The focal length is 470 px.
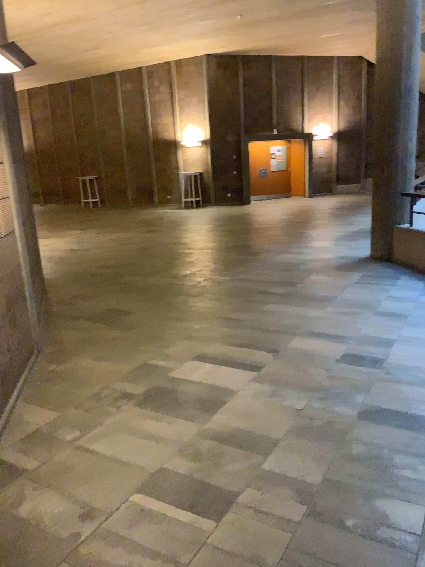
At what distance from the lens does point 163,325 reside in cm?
450

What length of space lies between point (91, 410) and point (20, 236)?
1445 mm

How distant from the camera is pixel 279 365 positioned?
3496mm

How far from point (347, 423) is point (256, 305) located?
2.30 meters

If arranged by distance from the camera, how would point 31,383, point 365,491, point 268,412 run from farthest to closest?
point 31,383 > point 268,412 > point 365,491

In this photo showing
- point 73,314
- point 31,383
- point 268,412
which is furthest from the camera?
point 73,314

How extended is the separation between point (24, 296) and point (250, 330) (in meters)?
1.93

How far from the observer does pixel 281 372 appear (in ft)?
11.1

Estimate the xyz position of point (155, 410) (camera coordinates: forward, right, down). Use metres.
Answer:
(2.96, -0.36, 0.83)

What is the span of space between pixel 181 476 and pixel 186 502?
0.19 m

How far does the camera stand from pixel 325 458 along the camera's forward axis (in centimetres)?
238

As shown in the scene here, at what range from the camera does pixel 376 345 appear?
3.73 meters

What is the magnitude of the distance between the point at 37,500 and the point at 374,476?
158cm

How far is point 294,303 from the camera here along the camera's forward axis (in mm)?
4891

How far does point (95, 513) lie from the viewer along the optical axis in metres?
2.09

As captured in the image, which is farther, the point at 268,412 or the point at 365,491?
the point at 268,412

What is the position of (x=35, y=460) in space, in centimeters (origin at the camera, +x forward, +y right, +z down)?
(250, -94, 98)

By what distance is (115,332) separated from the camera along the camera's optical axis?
4.37 metres

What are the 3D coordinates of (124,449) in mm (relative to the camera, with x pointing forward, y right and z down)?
(2557, -476, 936)

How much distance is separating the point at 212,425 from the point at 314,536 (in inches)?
37.7

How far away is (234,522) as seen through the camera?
1.99 meters
